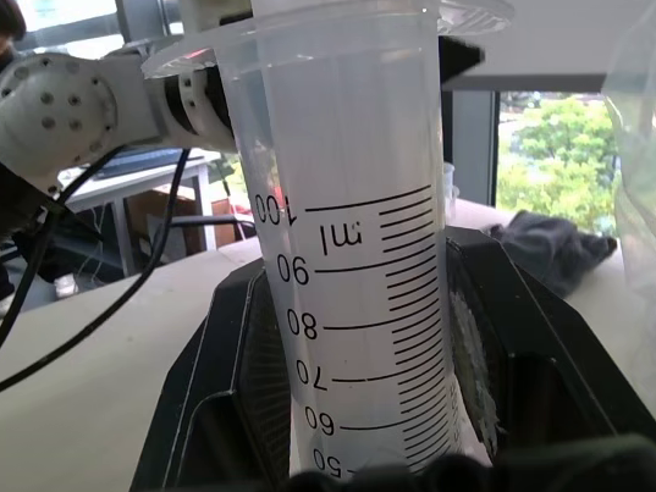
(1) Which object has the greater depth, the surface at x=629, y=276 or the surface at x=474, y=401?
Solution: The surface at x=629, y=276
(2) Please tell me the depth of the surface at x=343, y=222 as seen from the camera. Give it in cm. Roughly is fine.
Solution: 7 cm
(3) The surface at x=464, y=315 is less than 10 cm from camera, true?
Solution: Yes
